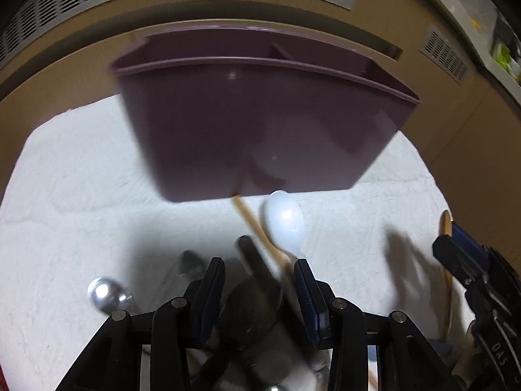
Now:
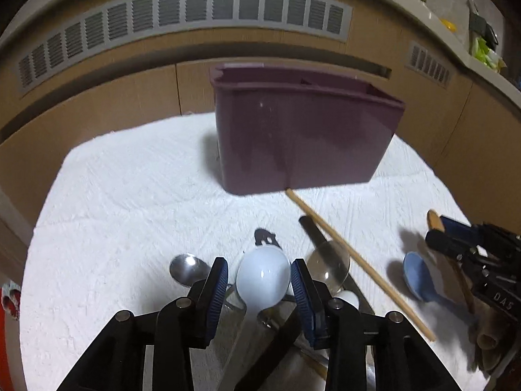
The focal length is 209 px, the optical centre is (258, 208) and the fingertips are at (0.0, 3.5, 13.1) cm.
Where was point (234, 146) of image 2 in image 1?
[153, 143]
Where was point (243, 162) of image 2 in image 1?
[175, 161]
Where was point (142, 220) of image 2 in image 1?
[72, 228]
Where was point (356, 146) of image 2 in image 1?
[342, 142]
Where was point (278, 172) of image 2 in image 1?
[226, 173]
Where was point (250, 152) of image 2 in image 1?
[185, 149]
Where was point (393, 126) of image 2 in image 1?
[399, 121]
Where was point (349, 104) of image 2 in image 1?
[339, 87]
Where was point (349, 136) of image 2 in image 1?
[334, 129]
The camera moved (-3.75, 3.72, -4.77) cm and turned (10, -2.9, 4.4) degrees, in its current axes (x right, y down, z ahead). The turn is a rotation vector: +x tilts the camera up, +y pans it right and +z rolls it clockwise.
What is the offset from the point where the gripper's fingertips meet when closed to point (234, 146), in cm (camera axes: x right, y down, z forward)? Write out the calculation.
In image 1: (153, 143)
Lens distortion: too large to triangulate
Estimated depth ~ 15.2 cm
Right of the camera ~ -1.8 cm
Down from the camera ~ -4.7 cm
Offset = (right, down, depth) - fingertips = (-1.8, -4.7, 15.2) - (0.0, 3.5, 13.1) = (-1.8, -8.2, 2.1) cm
Would the fingertips close on that exact spot? no
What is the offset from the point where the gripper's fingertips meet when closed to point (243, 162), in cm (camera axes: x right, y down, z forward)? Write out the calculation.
In image 1: (175, 161)
Lens distortion: too large to triangulate
Estimated depth ~ 16.5 cm
Right of the camera = (x - centre x) * depth / focal length = (243 - 258) * 16.5 / 209 = -1.2 cm
Down from the camera = (y - centre y) * depth / focal length = (162 - 208) * 16.5 / 209 = -3.6 cm
Offset = (right, down, depth) - fingertips = (-1.2, -3.6, 16.5) - (0.0, 3.5, 13.1) = (-1.2, -7.1, 3.4) cm
Would the fingertips close on that exact spot? no
